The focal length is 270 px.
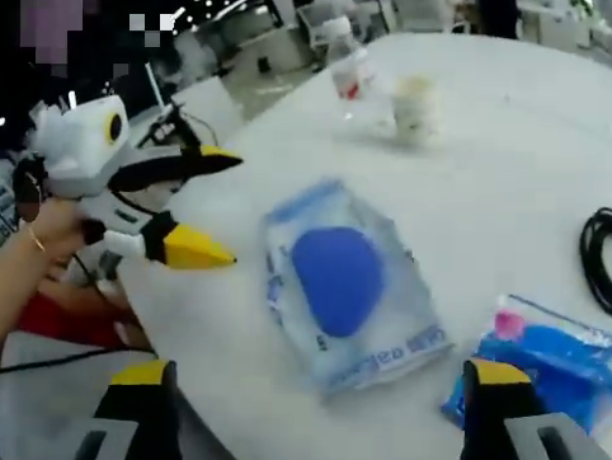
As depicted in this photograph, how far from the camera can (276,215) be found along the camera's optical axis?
291mm

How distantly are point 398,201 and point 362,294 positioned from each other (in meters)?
0.114

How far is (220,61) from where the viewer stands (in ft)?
13.975

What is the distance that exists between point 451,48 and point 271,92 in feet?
11.113

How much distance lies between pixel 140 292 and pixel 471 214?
0.444 metres

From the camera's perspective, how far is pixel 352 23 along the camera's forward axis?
7.271 feet

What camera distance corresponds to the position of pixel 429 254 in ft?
0.710

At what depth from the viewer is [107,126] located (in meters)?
0.153

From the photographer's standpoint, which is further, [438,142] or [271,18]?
[271,18]

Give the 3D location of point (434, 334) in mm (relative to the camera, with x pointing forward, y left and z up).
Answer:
(162, -89, -72)

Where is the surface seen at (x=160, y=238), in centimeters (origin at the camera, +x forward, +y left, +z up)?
(15.1, 9.1, -0.4)

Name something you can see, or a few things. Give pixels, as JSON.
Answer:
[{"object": "small blue packet", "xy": [554, 362]}, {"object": "clear packet", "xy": [345, 281]}]

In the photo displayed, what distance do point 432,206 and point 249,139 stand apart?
15.92 inches

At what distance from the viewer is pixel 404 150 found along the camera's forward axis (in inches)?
12.58

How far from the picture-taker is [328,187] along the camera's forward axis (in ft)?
0.947

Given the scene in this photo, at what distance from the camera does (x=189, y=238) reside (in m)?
0.156

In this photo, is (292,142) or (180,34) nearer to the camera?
(292,142)
